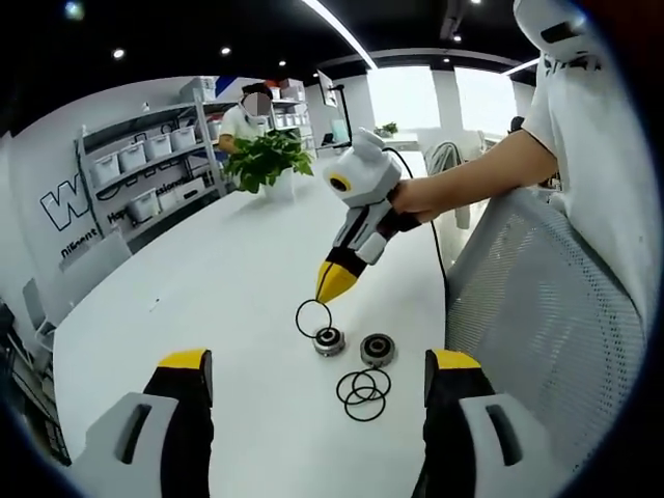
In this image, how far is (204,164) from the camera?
248.8 centimetres

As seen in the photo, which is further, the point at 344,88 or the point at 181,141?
the point at 344,88

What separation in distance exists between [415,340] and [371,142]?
0.806 feet

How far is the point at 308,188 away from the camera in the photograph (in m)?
0.985

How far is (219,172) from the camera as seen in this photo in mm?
2313

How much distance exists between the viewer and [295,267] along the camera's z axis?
0.448 m

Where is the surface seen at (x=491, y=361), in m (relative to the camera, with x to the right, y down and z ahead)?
(0.189, 0.127, 0.180)

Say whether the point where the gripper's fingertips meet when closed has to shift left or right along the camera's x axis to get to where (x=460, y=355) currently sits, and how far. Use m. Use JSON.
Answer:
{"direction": "right", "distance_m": 0.065}

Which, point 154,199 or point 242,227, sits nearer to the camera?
point 242,227

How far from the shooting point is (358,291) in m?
0.356

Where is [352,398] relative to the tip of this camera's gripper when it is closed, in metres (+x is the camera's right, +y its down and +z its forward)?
(0.023, 0.104, 0.089)

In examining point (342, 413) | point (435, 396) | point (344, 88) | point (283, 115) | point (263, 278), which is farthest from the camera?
point (344, 88)

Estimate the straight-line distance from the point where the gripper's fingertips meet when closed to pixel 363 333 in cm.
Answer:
17.9

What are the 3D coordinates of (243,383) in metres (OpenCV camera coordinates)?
(-0.111, 0.170, 0.234)

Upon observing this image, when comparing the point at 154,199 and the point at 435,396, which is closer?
the point at 435,396

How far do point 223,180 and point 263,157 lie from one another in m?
2.012

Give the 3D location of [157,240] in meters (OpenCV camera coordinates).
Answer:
(-0.854, -0.063, 0.851)

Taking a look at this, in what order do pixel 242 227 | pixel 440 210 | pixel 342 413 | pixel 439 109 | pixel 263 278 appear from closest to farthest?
pixel 342 413 → pixel 440 210 → pixel 263 278 → pixel 242 227 → pixel 439 109

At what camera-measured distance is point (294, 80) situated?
3662 mm

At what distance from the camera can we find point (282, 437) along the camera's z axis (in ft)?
0.558

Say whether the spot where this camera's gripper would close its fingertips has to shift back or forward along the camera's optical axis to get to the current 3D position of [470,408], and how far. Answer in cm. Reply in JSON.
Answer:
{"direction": "back", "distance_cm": 6.4}

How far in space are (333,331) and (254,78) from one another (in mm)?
4742

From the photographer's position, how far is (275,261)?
0.476 m

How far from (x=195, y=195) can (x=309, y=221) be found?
2.027m

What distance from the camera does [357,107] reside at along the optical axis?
15.756ft

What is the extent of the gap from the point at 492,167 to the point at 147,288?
32.18 inches

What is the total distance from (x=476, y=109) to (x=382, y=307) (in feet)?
19.935
